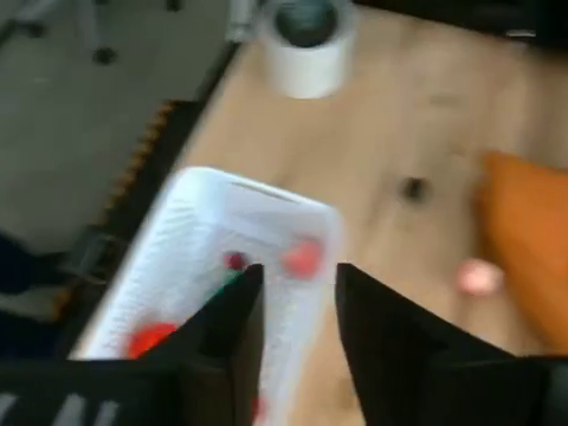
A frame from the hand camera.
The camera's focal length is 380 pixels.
I need the actual distance from the spot at pixel (529, 66) to the spot at pixel (368, 139), not the on-screen one. Use mm.
215
Give the depth of the spot at pixel (516, 304) relative to the camera. Use mm.
362
Estimate depth: the spot at pixel (375, 220). Use mm.
401
What's the depth to the spot at pixel (529, 66) (mm)?
465
Can you tell me which is farther away, the spot at pixel (187, 33) or the spot at pixel (116, 308)?
spot at pixel (187, 33)
Need depth of the spot at pixel (15, 215) from the camera. Use mm.
1331
the depth at the spot at pixel (368, 139) (mm)?
438
